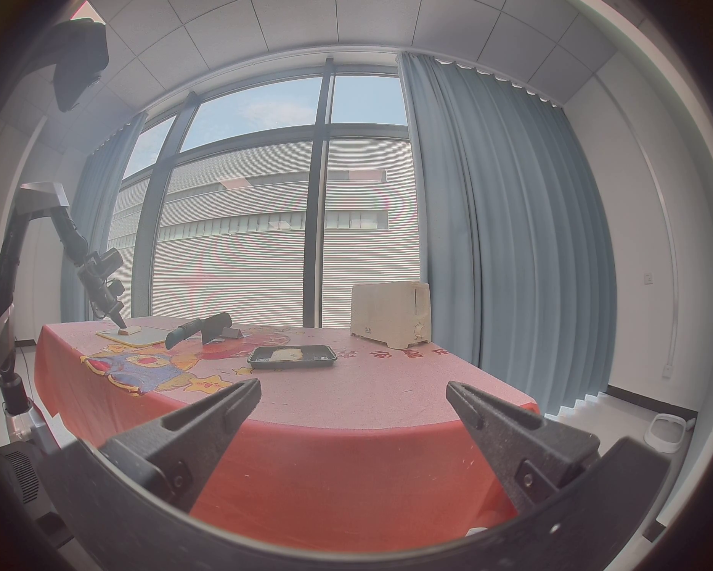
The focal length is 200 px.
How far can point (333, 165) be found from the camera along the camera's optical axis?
1.130 meters

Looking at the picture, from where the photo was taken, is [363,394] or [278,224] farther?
[278,224]

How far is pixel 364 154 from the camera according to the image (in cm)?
113.1

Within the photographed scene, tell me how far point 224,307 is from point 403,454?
52.36 inches

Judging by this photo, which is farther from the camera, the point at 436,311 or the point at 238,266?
the point at 238,266

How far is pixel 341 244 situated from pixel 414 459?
104.2 centimetres

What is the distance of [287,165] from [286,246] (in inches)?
22.39

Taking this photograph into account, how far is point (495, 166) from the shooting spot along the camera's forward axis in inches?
37.00

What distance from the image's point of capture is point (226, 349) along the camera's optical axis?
1.268ft

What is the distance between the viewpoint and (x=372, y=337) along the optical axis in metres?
0.520

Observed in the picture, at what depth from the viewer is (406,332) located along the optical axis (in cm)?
45.7

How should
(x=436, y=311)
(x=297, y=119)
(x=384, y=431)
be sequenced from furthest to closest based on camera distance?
(x=297, y=119)
(x=436, y=311)
(x=384, y=431)

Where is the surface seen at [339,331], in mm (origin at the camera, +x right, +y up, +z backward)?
(-58, -161, -692)

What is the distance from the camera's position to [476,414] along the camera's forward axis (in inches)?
2.80

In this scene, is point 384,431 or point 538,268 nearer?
point 384,431

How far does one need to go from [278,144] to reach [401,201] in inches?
38.11

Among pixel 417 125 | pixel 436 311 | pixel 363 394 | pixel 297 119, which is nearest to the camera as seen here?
pixel 363 394

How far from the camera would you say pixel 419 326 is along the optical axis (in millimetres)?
469

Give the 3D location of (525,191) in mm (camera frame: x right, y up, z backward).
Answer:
(1042, 584, -930)

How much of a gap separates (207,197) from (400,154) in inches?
54.45

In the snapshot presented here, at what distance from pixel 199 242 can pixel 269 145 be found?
33.51 inches

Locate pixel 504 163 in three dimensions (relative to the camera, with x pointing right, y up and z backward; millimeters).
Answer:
(927, 768, -950)

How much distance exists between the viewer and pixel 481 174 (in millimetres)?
942
